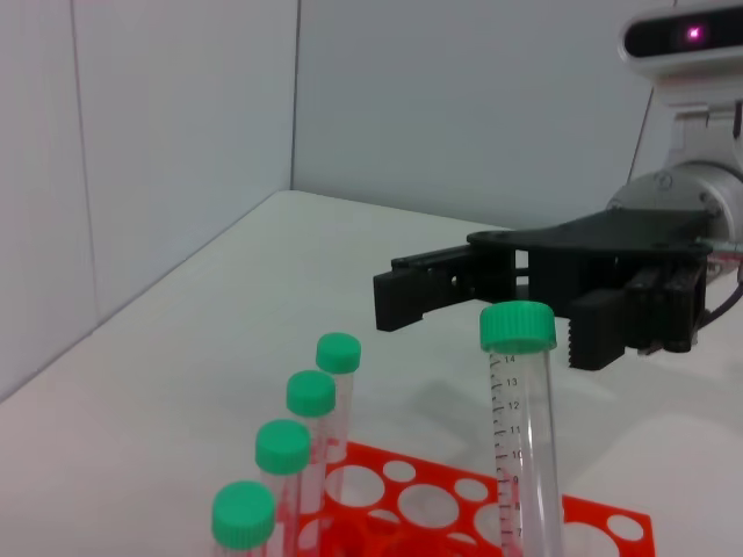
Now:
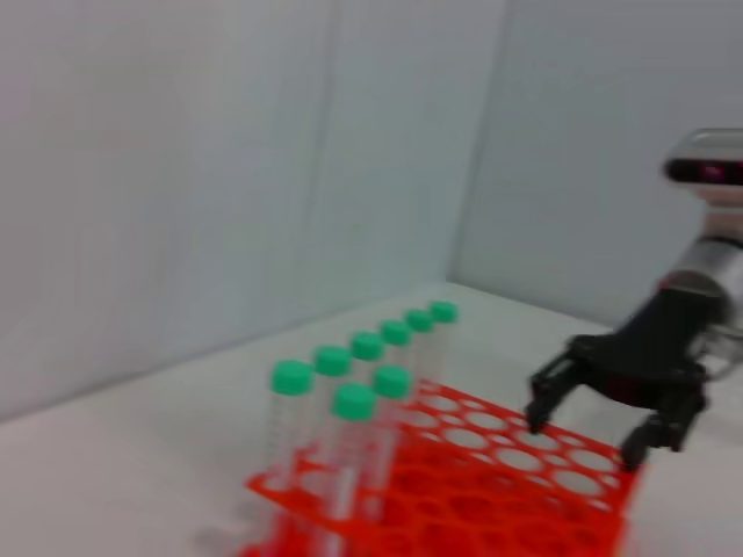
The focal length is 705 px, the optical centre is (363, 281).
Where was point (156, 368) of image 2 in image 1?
out of view
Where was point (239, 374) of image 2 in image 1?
[30, 450]
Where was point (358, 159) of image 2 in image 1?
[148, 69]
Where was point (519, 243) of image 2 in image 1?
[371, 133]
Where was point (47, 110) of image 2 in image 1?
out of view
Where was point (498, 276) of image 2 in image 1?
[351, 176]
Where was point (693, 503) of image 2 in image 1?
[665, 505]
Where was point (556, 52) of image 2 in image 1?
out of view
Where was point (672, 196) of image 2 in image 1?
[548, 61]
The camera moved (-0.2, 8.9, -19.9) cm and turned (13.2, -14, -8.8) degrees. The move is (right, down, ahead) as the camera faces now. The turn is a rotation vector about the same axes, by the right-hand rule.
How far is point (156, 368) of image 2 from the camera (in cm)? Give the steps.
Match in image 1: out of view, so can't triangulate
Depth by eye ≈ 59.5 cm
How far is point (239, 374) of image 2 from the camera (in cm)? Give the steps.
Match in image 1: (30, 450)
Lens distortion: small
Without the rotation = (30, 450) rotated by (-13.2, 14, 8.8) degrees = (173, 570)
Parallax in y = 570 - 374 = 196 px
Pixels from centre = 570 - 281 = 289 px
Depth = (focal length · move down - pixels from centre · move ahead) / parallax = (705 · 8.9 - 289 · (-19.9)) / 196 = (6274.5 - (-5751.1)) / 196 = 12025.6 / 196 = 61.4 cm
